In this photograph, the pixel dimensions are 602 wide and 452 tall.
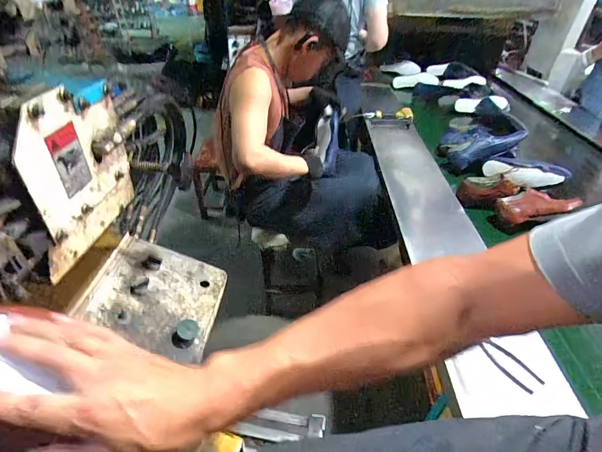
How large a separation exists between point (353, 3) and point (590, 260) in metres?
1.533

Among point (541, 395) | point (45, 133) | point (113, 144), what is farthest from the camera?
point (541, 395)

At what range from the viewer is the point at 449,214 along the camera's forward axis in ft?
3.758

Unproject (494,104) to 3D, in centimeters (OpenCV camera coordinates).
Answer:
(105.4, -66.1, 186.3)

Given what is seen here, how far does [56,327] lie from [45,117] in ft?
0.806

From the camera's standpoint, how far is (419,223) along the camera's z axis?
44.15 inches

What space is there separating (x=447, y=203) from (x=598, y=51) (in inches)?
66.74

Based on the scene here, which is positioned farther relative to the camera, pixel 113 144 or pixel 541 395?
pixel 541 395

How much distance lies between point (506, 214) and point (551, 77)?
1868mm

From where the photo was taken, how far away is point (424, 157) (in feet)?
5.047

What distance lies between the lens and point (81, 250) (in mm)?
481

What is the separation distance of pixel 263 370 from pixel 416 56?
2600mm

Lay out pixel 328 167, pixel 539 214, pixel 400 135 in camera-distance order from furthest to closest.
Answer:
pixel 400 135 → pixel 328 167 → pixel 539 214

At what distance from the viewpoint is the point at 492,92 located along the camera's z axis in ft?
6.699

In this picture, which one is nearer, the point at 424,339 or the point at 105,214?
the point at 424,339

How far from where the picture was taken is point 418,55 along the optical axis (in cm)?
236.7

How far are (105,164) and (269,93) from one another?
1.994 ft

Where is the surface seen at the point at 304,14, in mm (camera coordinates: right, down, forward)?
(12, -647, 1047)

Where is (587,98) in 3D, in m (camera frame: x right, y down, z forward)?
(1.620, -0.722, 1.929)

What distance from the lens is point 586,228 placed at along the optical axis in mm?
239

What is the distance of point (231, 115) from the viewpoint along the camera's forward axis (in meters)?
1.036

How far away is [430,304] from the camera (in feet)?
0.933

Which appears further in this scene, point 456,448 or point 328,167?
point 328,167
